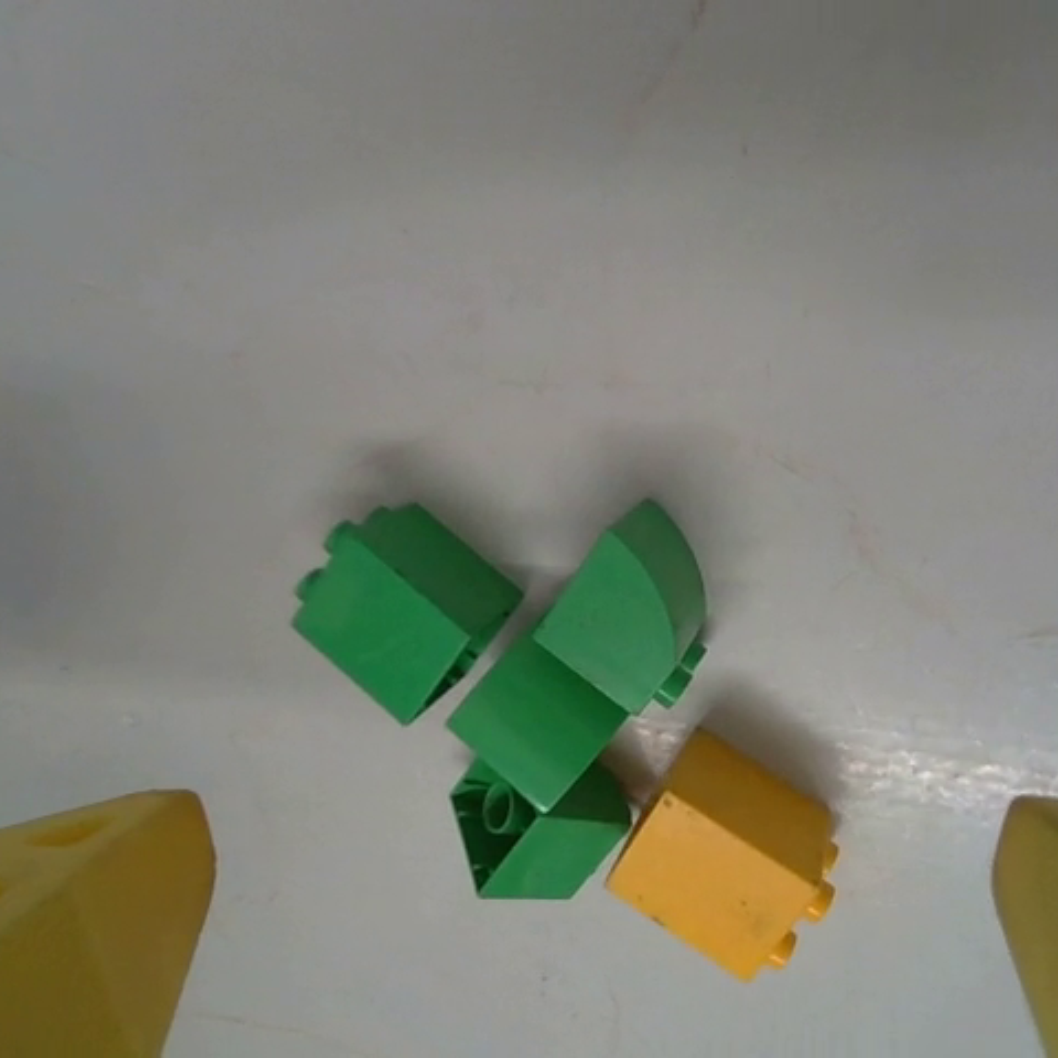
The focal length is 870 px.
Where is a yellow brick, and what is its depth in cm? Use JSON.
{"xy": [726, 856], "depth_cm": 18.6}
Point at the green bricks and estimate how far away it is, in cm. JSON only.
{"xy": [521, 673], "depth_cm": 20.0}
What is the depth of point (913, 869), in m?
0.206
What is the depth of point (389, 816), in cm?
25.5
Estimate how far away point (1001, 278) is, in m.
0.172
